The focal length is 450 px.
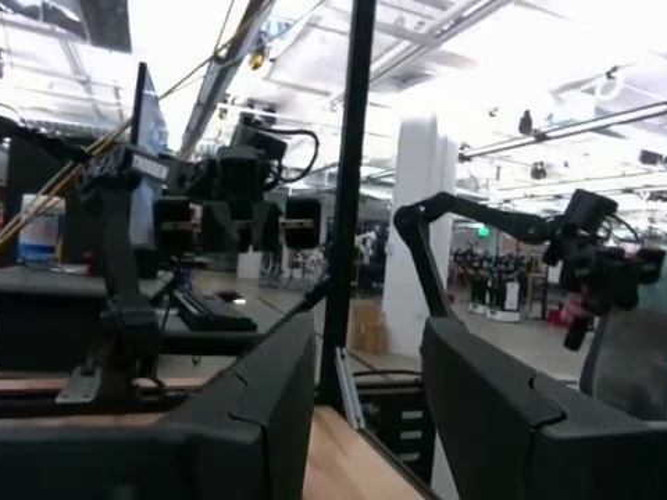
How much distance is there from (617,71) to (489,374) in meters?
5.10

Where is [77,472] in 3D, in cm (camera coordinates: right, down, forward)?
(-2.0, 1.8, 3.5)

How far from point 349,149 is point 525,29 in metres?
3.70

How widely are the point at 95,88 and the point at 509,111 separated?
4501 mm

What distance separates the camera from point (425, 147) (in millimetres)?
4096

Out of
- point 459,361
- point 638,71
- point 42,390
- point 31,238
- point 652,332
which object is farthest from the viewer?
point 638,71

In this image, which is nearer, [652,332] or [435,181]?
[652,332]

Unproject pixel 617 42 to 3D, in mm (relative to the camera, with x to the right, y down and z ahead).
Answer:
(2369, -1733, 3751)

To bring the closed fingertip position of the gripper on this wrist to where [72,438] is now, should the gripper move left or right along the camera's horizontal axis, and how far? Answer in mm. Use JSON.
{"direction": "left", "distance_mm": 29}

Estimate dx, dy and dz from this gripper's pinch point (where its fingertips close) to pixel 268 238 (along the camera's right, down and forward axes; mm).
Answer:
(-84, -34, 412)

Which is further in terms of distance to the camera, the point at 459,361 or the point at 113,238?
the point at 113,238

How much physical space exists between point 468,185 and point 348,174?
4.92m

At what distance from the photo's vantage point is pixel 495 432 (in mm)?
70

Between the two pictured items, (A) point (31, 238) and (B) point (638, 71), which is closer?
(A) point (31, 238)

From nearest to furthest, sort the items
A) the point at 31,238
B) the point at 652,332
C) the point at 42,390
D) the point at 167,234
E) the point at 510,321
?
the point at 167,234
the point at 42,390
the point at 31,238
the point at 652,332
the point at 510,321

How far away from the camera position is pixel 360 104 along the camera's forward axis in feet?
2.71

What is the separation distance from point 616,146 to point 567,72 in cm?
139.7

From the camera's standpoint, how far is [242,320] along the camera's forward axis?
106.1 cm

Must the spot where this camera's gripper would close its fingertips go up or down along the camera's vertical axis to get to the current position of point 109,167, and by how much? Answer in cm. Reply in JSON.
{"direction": "up", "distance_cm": 15.5}

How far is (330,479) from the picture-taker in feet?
1.75

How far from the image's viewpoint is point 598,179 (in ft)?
17.09

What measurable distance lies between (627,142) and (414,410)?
5.45 meters

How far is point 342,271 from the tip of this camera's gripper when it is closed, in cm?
75.6

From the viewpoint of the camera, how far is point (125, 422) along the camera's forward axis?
66.3 centimetres

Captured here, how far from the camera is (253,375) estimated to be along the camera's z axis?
7.3 cm

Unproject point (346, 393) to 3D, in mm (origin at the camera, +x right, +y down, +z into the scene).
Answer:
(23, 252, 786)

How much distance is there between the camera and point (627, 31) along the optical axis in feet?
11.83
